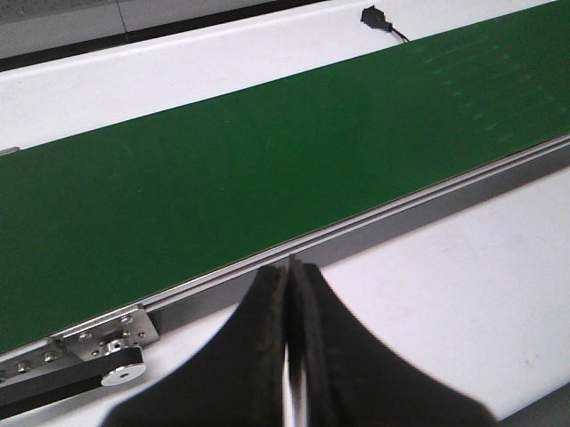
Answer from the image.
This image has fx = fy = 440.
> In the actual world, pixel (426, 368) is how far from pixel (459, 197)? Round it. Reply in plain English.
The distance separating pixel (426, 368) and pixel (459, 197) is roughly 14 cm.
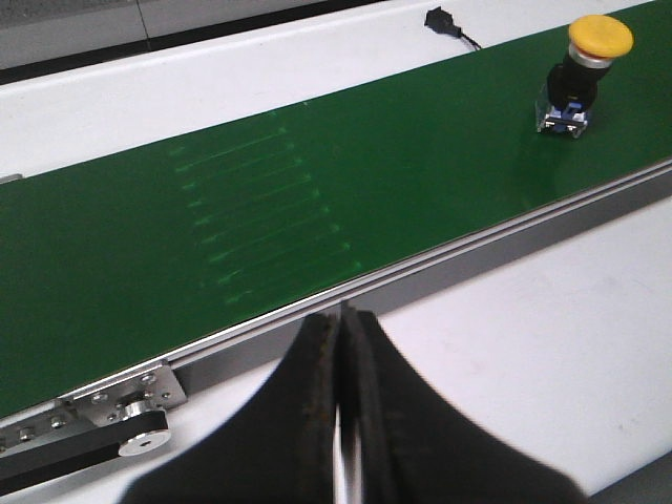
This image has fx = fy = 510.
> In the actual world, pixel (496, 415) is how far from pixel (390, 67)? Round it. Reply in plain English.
The distance separating pixel (496, 415) and pixel (390, 67) is roughly 33 cm.
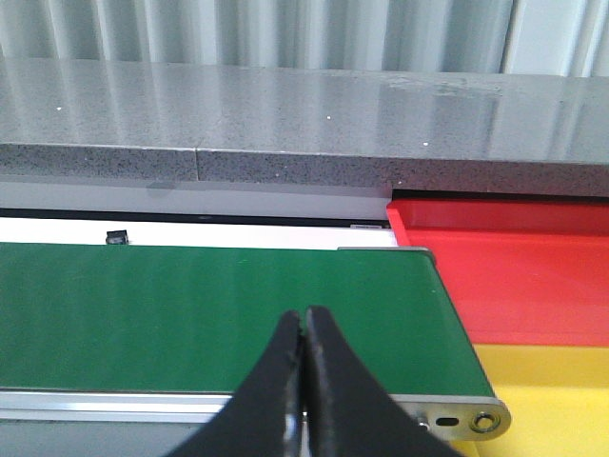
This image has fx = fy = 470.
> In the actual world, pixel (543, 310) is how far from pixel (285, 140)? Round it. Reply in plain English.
The distance separating pixel (543, 310) and pixel (285, 140) is roughly 32 cm.
